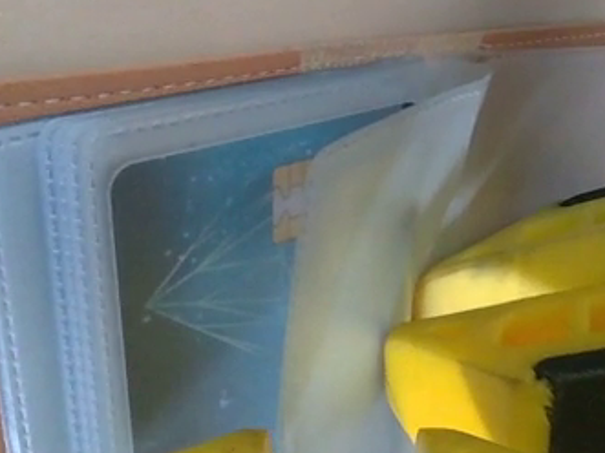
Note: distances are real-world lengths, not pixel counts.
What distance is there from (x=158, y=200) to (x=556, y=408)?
2.16 inches

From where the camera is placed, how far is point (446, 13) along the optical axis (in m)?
0.12

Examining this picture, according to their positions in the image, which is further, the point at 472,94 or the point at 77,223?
the point at 472,94

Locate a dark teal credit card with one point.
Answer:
[203, 291]

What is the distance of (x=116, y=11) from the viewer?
8.8cm

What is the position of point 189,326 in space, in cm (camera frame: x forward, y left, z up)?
(9.5, 1.5, -1.3)

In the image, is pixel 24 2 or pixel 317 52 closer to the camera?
pixel 24 2

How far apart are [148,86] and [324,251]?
3.5 centimetres

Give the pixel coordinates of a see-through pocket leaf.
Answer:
(368, 236)

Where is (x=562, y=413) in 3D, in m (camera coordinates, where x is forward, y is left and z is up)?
(0.088, -0.032, -0.023)

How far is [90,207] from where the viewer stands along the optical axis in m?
0.08

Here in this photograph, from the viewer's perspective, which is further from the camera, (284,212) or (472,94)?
(472,94)

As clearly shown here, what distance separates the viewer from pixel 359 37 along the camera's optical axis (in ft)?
0.37

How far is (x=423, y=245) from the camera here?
5.21 inches

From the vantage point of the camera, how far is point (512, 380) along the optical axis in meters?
0.09

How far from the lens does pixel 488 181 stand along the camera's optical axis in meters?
0.14

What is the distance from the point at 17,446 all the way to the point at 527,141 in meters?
0.11

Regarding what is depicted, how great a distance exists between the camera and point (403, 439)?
0.457 feet
